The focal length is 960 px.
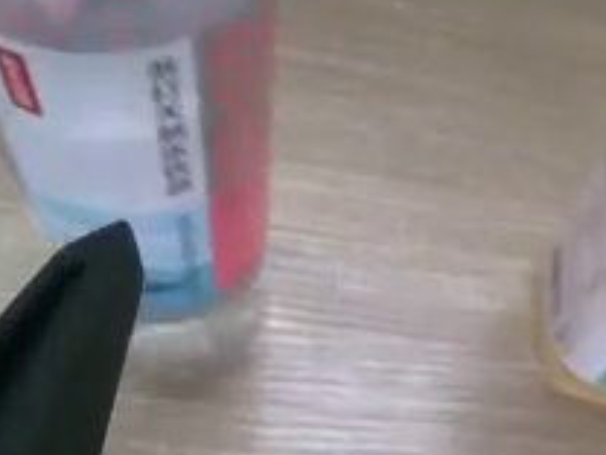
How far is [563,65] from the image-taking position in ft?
1.10

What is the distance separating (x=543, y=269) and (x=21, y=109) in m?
0.17

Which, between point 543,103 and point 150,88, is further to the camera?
point 543,103

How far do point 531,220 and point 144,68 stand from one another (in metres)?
0.18

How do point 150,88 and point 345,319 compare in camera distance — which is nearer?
point 150,88

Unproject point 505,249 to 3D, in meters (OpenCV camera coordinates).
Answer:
(0.067, 0.007, 0.300)

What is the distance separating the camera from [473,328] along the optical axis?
0.944ft

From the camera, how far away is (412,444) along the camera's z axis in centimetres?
27.0

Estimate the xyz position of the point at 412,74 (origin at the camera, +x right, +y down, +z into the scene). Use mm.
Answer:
(39, -53, 330)

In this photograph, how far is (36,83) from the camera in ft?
0.55

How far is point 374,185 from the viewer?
0.31m

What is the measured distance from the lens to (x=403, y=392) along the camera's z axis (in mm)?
277

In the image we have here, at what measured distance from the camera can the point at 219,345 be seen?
0.927 ft

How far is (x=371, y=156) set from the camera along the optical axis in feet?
1.03

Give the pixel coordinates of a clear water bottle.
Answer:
(103, 24)

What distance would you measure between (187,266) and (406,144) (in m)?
0.11

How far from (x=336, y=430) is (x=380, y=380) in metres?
0.02
